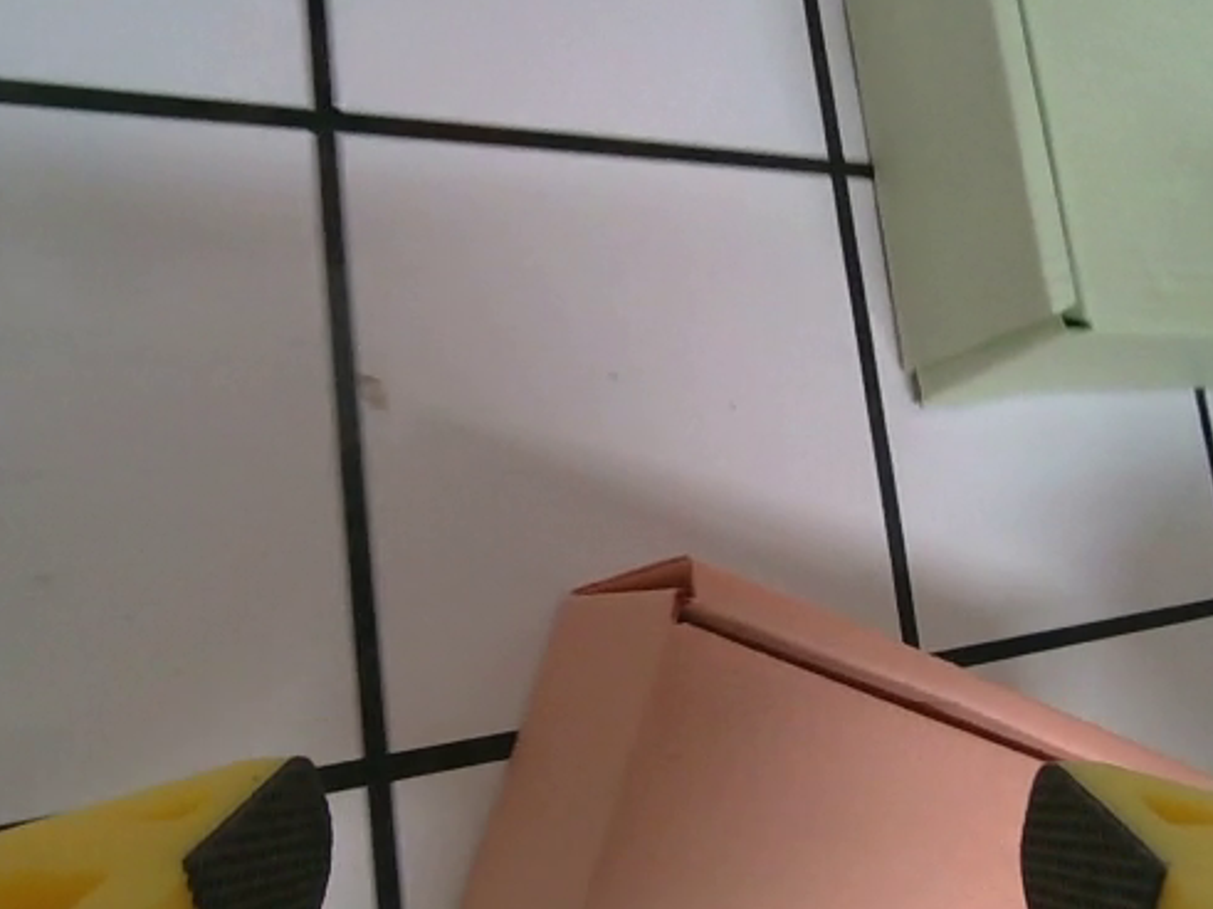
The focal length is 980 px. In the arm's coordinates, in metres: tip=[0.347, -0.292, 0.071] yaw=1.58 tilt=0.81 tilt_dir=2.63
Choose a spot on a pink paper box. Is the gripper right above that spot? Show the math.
Pink paper box: pixel (791, 843)
Going straight down, the gripper lands at: (513, 764)
Offset right in the image ≈ 0.028 m
Offset up in the image ≈ -0.009 m
Image right, in the arm's axes = (cos(yaw), sin(yaw)) = (cos(1.58), sin(1.58)) = (-0.009, 1.000)
Image up, in the arm's axes = (-sin(yaw), cos(yaw)) = (-1.000, -0.009)
Move = offset right × image right + offset up × image up = 0.028 × (-0.009, 1.000) + (-0.009) × (-1.000, -0.009) = (0.009, 0.028) m
Goal = tip + move = (0.347, -0.292) + (0.009, 0.028) = (0.356, -0.264) m
Distance to move = √(0.009² + 0.028²) = 0.029 m
Lined up (within 0.02 m)? 0.029 ≥ 0.02, so no
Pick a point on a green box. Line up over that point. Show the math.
Green box: pixel (1162, 149)
Going straight down, the gripper lands at: (513, 764)
Offset right in the image ≈ 0.110 m
Offset up in the image ≈ 0.106 m
Image right, in the arm's axes = (cos(yaw), sin(yaw)) = (cos(1.58), sin(1.58)) = (-0.009, 1.000)
Image up, in the arm's axes = (-sin(yaw), cos(yaw)) = (-1.000, -0.009)
Move = offset right × image right + offset up × image up = 0.110 × (-0.009, 1.000) + 0.106 × (-1.000, -0.009) = (-0.107, 0.109) m
Goal = tip + move = (0.347, -0.292) + (-0.107, 0.109) = (0.240, -0.183) m
Distance to move = √((-0.107)² + 0.109²) = 0.153 m
Lined up before moving (within 0.02 m)? 0.153 ≥ 0.02, so no
